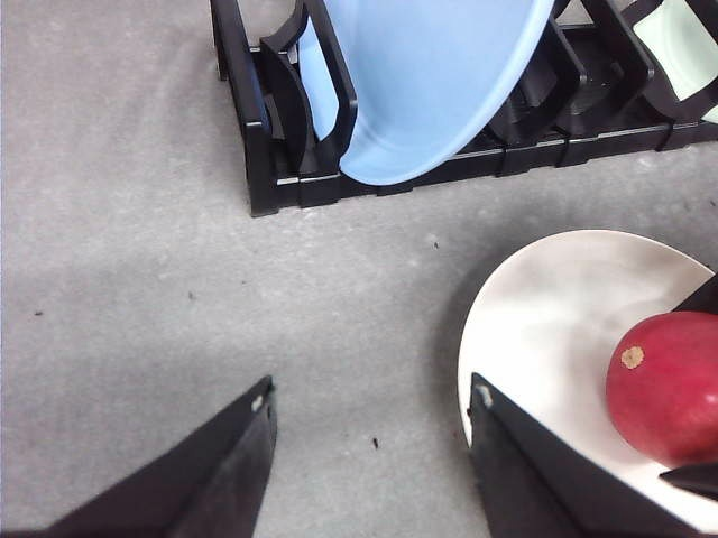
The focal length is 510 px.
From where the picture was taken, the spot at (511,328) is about 29.3 cm away.
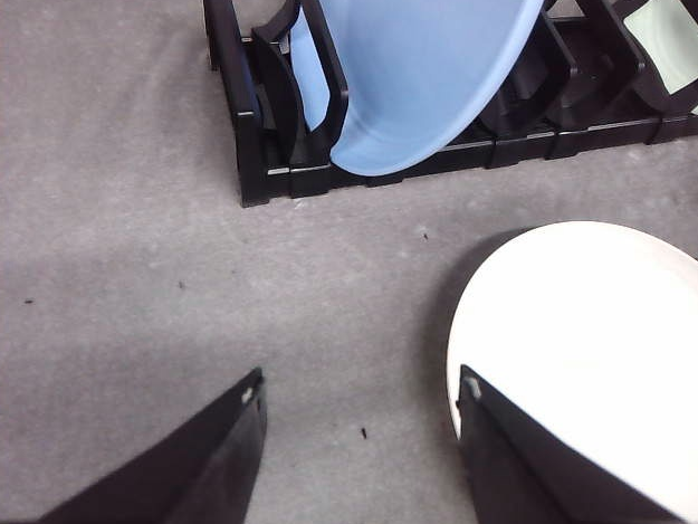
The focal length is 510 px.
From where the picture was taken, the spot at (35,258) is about 27.5 cm away.
